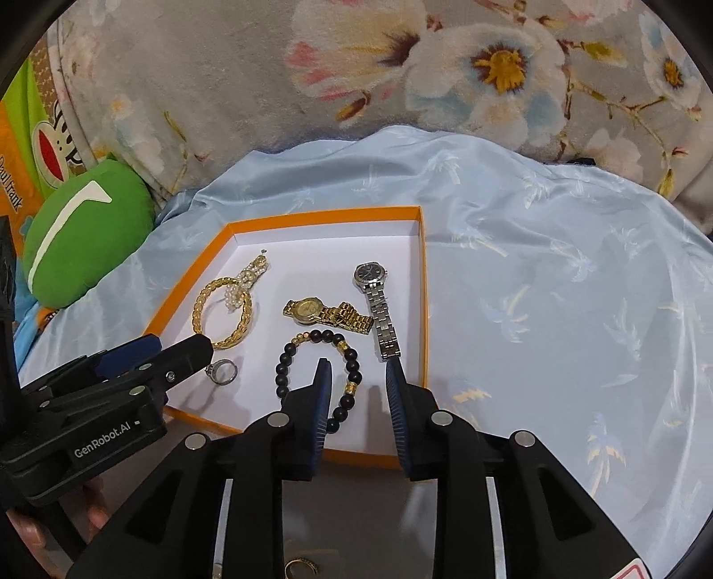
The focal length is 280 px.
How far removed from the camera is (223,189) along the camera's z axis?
34.9cm

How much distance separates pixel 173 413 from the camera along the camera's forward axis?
0.434 ft

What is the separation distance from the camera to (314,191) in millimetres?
311

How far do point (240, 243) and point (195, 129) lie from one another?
0.241 meters

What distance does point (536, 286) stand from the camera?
181 millimetres

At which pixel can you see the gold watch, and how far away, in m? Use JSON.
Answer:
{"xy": [327, 314], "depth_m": 0.193}

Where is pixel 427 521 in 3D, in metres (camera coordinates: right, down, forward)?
(0.032, 0.104, 0.095)

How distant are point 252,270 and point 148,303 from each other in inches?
5.55

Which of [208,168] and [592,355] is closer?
[592,355]

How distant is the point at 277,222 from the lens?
266 mm

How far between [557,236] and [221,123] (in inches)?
17.95

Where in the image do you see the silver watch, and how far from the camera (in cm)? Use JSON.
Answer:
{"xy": [377, 303], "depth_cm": 19.0}

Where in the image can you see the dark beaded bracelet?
(353, 366)

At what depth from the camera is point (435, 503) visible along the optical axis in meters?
0.101

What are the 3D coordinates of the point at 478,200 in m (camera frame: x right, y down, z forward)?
(0.117, -0.096, 0.238)

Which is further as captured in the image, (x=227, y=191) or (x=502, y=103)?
(x=227, y=191)

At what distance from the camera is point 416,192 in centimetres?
25.9

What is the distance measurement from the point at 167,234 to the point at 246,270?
22.7cm

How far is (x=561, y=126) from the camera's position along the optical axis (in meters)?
0.243

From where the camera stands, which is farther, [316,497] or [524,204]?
[524,204]
